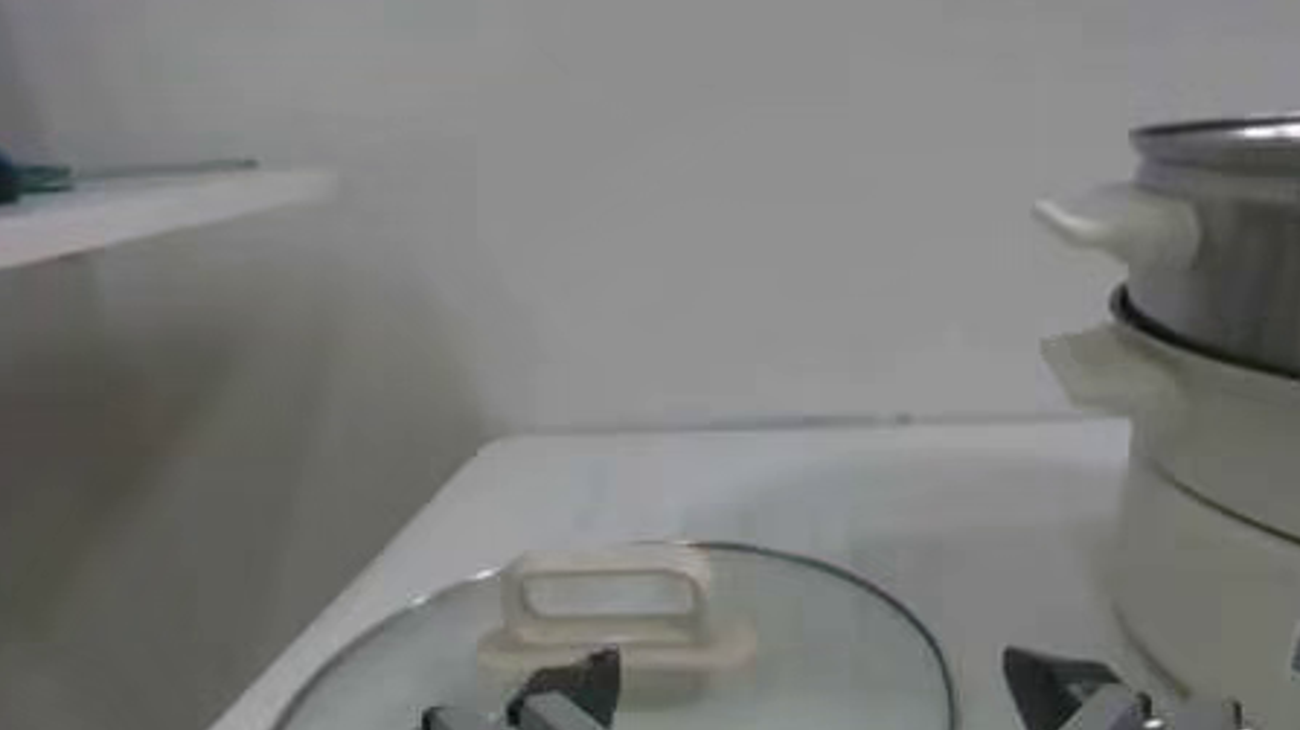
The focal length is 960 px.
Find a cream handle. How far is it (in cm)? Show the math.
Location: (1121, 219)
Edges: (1068, 203), (1196, 249)
Span in the image = √((1196 - 1068)² + (249 - 203)²) = 136 px
Real span ≈ 5.1 cm
Depth = focal length × real span / span in the image = 960 × 5.1 / 136 = 36.0 cm
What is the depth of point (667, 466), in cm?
66.3
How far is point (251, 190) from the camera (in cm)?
52.2
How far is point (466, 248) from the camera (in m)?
0.710
